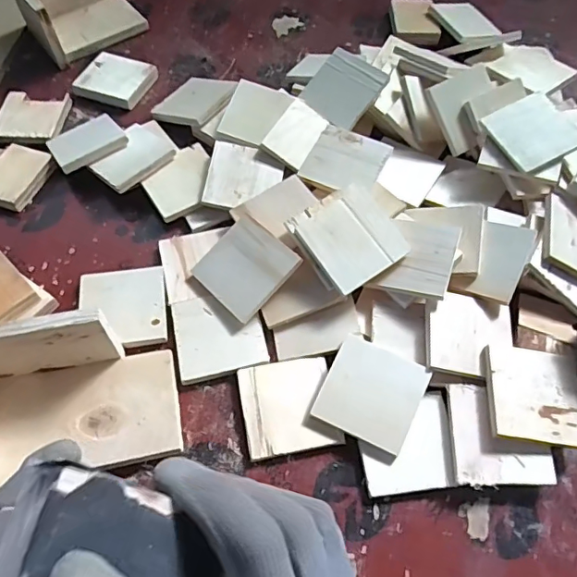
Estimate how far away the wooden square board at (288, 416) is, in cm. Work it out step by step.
Opposite edges: (249, 454), (344, 435)
True size: about 9.4 cm
Size in the image = sqrt((344 - 249)^2 + (454 - 435)^2) = 97 px
Focal length: about 520 px
Depth = focal length * true size / size in the image = 520 * 9.4 / 97 = 50.4 cm
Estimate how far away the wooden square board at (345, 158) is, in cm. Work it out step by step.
Opposite edges: (310, 151), (378, 177)
True size: about 8.9 cm
Size in the image = sqrt((378 - 310)^2 + (177 - 151)^2) = 73 px
Depth = focal length * true size / size in the image = 520 * 8.9 / 73 = 63.4 cm
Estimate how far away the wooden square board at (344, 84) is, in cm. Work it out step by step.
Opposite edges: (365, 60), (322, 117)
True size: about 9.2 cm
Size in the image = sqrt((365 - 322)^2 + (117 - 60)^2) = 71 px
Depth = focal length * true size / size in the image = 520 * 9.2 / 71 = 67.4 cm
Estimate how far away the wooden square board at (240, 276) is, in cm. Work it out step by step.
Opposite edges: (275, 236), (216, 299)
True size: about 9.1 cm
Size in the image = sqrt((275 - 216)^2 + (299 - 236)^2) = 86 px
Depth = focal length * true size / size in the image = 520 * 9.1 / 86 = 55.0 cm
